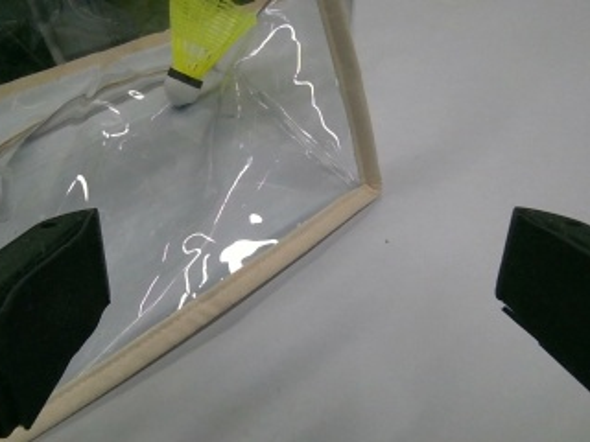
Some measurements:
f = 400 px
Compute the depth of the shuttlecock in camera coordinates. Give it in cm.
28.6 cm
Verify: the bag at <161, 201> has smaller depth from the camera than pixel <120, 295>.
no
